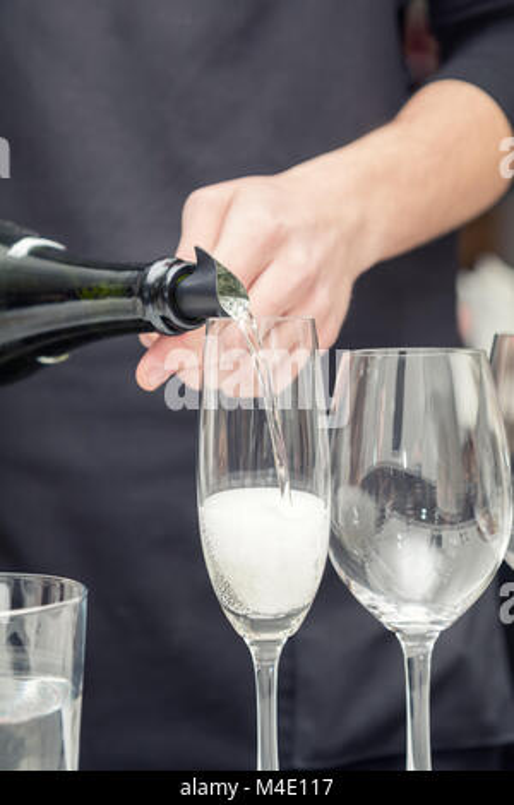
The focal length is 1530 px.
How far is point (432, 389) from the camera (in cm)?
71.6
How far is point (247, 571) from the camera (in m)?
0.72
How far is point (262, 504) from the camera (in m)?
0.72
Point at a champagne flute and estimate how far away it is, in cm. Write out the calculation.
Pixel: (252, 494)
Edge pixels: (259, 319), (269, 768)
Span in pixels = sqrt((269 - 259)^2 + (768 - 319)^2) = 449 px
True span ≈ 21.5 cm
Distance = focal length * true span / span in pixels = 1530 * 21.5 / 449 = 73.3 cm
